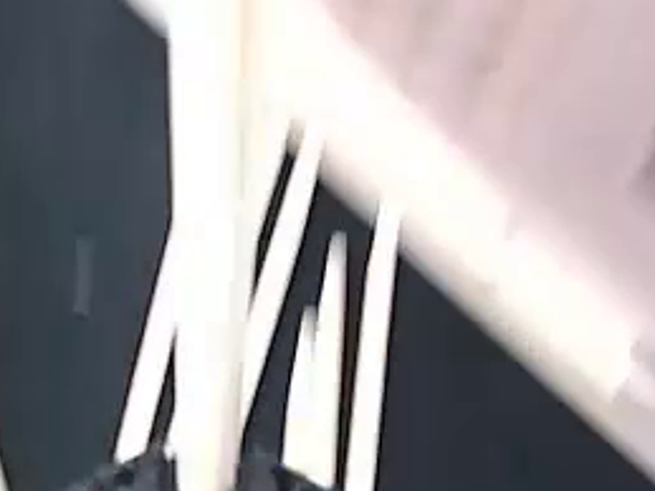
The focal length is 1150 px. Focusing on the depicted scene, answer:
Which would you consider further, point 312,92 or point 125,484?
point 312,92

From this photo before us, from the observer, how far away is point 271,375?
0.262 m

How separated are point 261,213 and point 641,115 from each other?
9.4 centimetres

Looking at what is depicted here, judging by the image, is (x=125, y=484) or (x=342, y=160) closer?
(x=125, y=484)

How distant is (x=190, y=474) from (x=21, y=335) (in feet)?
0.469

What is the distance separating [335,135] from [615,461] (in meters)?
0.101

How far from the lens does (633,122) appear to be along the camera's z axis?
0.220 m

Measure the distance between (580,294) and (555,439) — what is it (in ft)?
0.115

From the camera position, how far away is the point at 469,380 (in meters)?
0.268

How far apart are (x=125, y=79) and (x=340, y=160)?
0.056 metres

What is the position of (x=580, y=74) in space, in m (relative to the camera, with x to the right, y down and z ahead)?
(0.047, -0.032, 0.220)

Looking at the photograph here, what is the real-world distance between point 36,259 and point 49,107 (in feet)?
0.126

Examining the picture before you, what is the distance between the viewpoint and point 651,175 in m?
0.229

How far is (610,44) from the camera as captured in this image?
0.209 metres

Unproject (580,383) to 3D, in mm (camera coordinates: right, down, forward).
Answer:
(59, 32, 271)

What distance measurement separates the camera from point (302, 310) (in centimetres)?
26.7

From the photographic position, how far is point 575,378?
0.889 feet

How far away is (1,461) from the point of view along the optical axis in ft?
0.817

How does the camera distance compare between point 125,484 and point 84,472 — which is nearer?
point 125,484

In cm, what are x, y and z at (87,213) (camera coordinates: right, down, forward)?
(-5.7, -0.7, 26.9)

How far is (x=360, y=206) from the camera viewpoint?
27.7 centimetres
